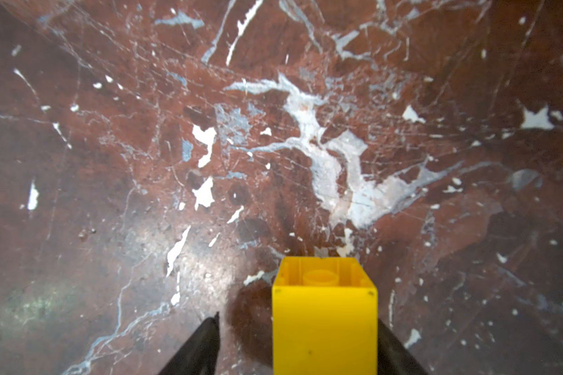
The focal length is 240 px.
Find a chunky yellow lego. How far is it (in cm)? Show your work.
Position in the image: (324, 290)
Opposite edges: (273, 329), (377, 329)
Apparent size = 377 − 273 = 104 px
True size ≈ 3.2 cm
Distance = focal length × true size / apparent size = 240 × 3.2 / 104 = 7.4 cm
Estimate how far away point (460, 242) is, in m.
0.099
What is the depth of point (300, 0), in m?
0.099
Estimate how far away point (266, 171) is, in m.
0.103
